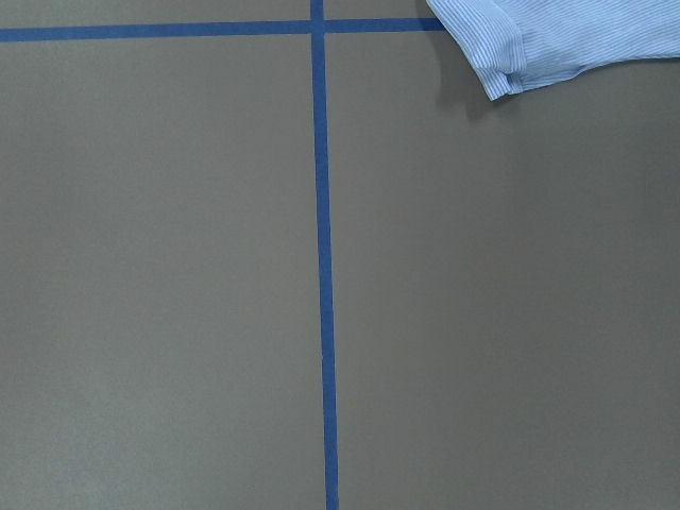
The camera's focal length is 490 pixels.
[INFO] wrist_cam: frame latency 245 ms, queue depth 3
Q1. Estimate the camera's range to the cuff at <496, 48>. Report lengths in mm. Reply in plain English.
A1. About 348 mm.

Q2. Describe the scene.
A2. A plain grey-brown surface is marked with blue lines, one running down the middle and another crossing it near the top. A piece of light blue ribbed fabric reaches in from the top right corner. The rest of the surface is empty.

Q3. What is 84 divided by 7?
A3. It's 12.

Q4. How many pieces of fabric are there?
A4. There is one piece of fabric.

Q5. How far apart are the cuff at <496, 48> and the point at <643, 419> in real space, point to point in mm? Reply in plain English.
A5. About 309 mm apart.

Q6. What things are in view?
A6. A light blue piece of ribbed fabric and a grey-brown surface with blue lines on it.

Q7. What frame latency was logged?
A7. 245 ms

